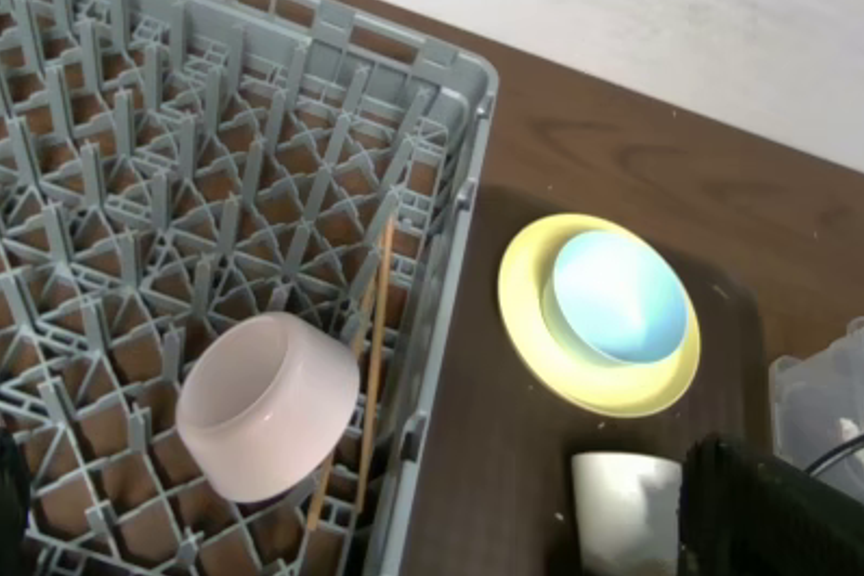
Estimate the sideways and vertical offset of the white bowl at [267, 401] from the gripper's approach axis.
Left 4.3 cm, down 19.2 cm.
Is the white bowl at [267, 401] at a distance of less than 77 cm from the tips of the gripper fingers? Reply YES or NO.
YES.
